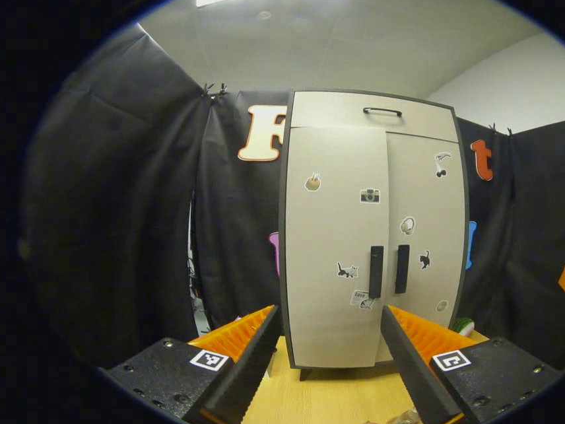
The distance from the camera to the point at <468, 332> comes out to 45.4cm.
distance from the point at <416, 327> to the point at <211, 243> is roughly 84.9cm
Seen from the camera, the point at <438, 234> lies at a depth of 43.9cm.
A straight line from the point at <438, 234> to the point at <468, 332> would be 57.4cm long.
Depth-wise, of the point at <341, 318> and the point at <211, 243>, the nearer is the point at <341, 318>.
